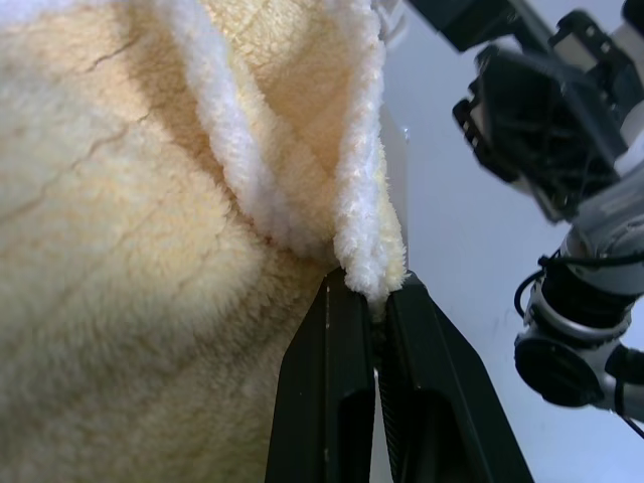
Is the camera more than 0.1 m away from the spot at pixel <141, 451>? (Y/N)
N

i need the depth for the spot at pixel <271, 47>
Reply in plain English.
Approximately 0.102 m.

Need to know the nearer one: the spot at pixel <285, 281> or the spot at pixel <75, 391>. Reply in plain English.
Looks like the spot at pixel <75, 391>.

